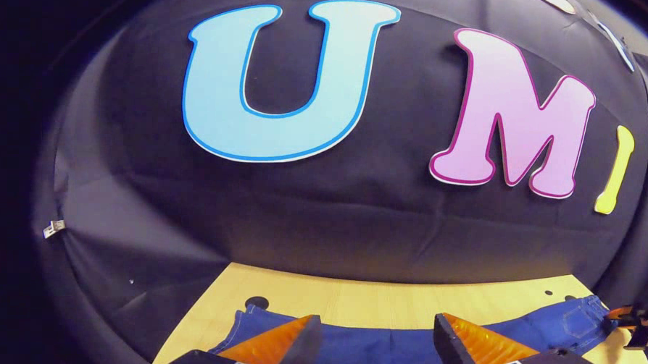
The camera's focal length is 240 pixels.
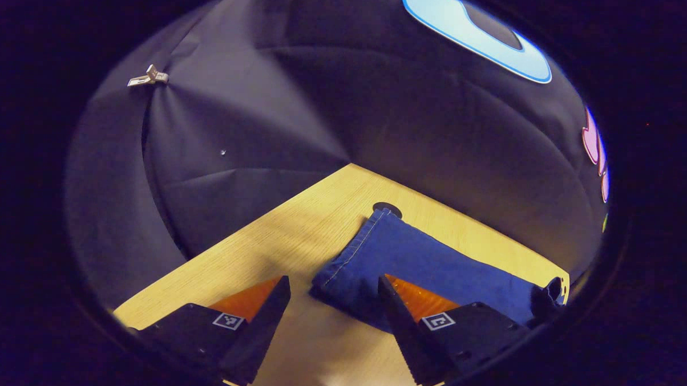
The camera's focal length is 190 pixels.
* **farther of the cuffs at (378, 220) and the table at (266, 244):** cuffs
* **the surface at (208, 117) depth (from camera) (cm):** 29.1
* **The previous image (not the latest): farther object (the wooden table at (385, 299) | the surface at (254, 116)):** wooden table at (385, 299)
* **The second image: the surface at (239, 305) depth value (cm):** 7.9
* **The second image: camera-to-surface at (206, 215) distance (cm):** 36.8
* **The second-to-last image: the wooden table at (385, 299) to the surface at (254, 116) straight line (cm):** 48.6
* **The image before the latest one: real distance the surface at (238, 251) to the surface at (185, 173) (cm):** 25.3
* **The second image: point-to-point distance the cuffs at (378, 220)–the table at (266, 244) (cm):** 15.4
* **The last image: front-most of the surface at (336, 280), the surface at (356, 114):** surface at (336, 280)
